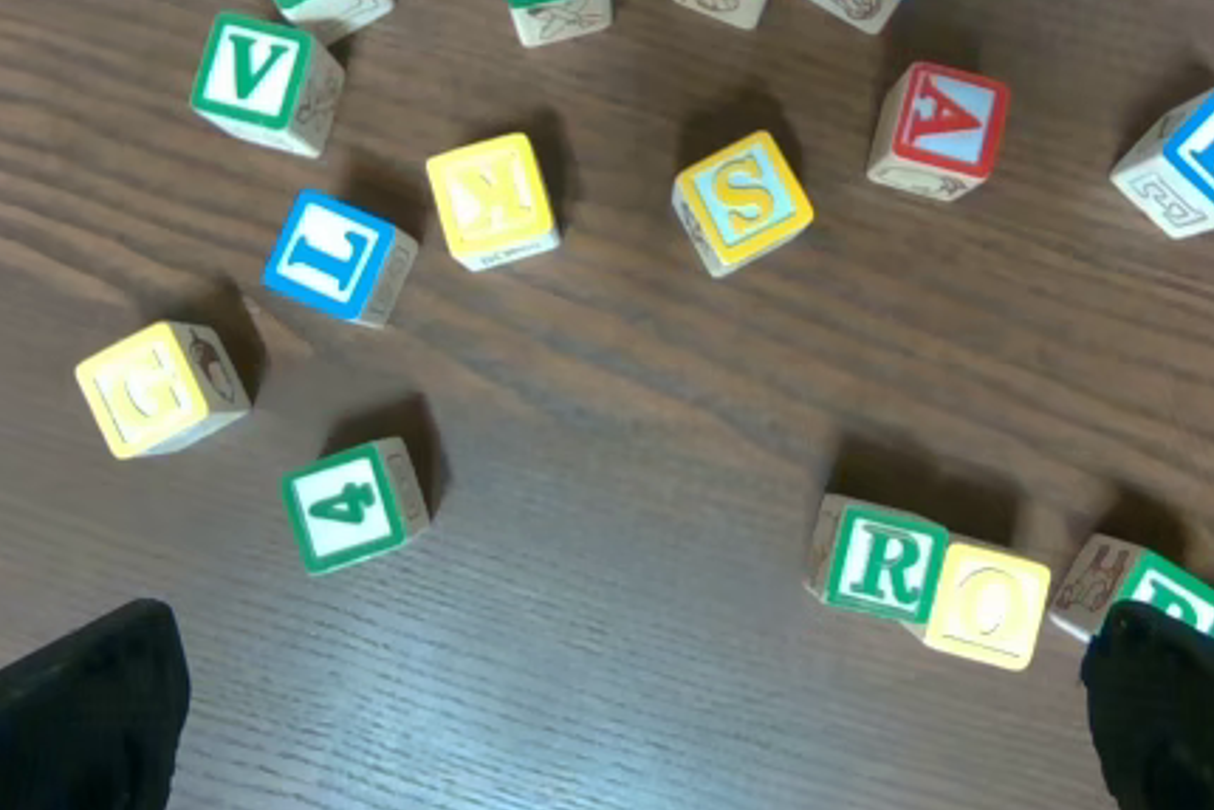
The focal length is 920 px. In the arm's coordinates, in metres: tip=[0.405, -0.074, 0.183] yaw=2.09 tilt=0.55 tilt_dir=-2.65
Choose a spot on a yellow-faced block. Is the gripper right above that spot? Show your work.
Yellow-faced block: pixel (995, 582)
Going straight down, the gripper lands at: (614, 495)
Gap right in the image ≈ 0.104 m
Gap up in the image ≈ -0.020 m
Image right, in the arm's axes = (cos(yaw), sin(yaw)) = (cos(2.09), sin(2.09)) = (-0.496, 0.868)
Image up, in the arm's axes = (-sin(yaw), cos(yaw)) = (-0.868, -0.496)
Move = gap right × image right + gap up × image up = 0.104 × (-0.496, 0.868) + (-0.020) × (-0.868, -0.496) = (-0.034, 0.100) m
Target = tip + move = (0.405, -0.074) + (-0.034, 0.100) = (0.371, 0.026) m
Length of the move = √((-0.034)² + 0.100²) = 0.106 m
Lined up (within 0.02 m)? 0.106 ≥ 0.02, so no
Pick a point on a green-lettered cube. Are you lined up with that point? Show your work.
Green-lettered cube: pixel (354, 498)
Going straight down, the gripper lands at: (614, 495)
Gap right in the image ≈ -0.073 m
Gap up in the image ≈ 0.001 m
Image right, in the arm's axes = (cos(yaw), sin(yaw)) = (cos(2.09), sin(2.09)) = (-0.496, 0.868)
Image up, in the arm's axes = (-sin(yaw), cos(yaw)) = (-0.868, -0.496)
Move = gap right × image right + gap up × image up = -0.073 × (-0.496, 0.868) + 0.001 × (-0.868, -0.496) = (0.035, -0.064) m
Target = tip + move = (0.405, -0.074) + (0.035, -0.064) = (0.440, -0.138) m
Length of the move = √(0.035² + (-0.064)²) = 0.073 m
Lined up (within 0.02 m)? 0.073 ≥ 0.02, so no
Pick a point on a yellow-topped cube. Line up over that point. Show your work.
Yellow-topped cube: pixel (743, 207)
Going straight down, the gripper lands at: (614, 495)
Gap right in the image ≈ 0.035 m
Gap up in the image ≈ 0.084 m
Image right, in the arm's axes = (cos(yaw), sin(yaw)) = (cos(2.09), sin(2.09)) = (-0.496, 0.868)
Image up, in the arm's axes = (-sin(yaw), cos(yaw)) = (-0.868, -0.496)
Move = gap right × image right + gap up × image up = 0.035 × (-0.496, 0.868) + 0.084 × (-0.868, -0.496) = (-0.090, -0.011) m
Target = tip + move = (0.405, -0.074) + (-0.090, -0.011) = (0.315, -0.085) m
Length of the move = √((-0.090)² + (-0.011)²) = 0.091 m
Already lined up (within 0.02 m)? 0.091 ≥ 0.02, so no
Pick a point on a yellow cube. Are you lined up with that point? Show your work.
Yellow cube: pixel (165, 396)
Going straight down, the gripper lands at: (614, 495)
Gap right in the image ≈ -0.127 m
Gap up in the image ≈ 0.028 m
Image right, in the arm's axes = (cos(yaw), sin(yaw)) = (cos(2.09), sin(2.09)) = (-0.496, 0.868)
Image up, in the arm's axes = (-sin(yaw), cos(yaw)) = (-0.868, -0.496)
Move = gap right × image right + gap up × image up = -0.127 × (-0.496, 0.868) + 0.028 × (-0.868, -0.496) = (0.039, -0.124) m
Target = tip + move = (0.405, -0.074) + (0.039, -0.124) = (0.444, -0.198) m
Length of the move = √(0.039² + (-0.124)²) = 0.130 m
Lined up (within 0.02 m)? 0.130 ≥ 0.02, so no
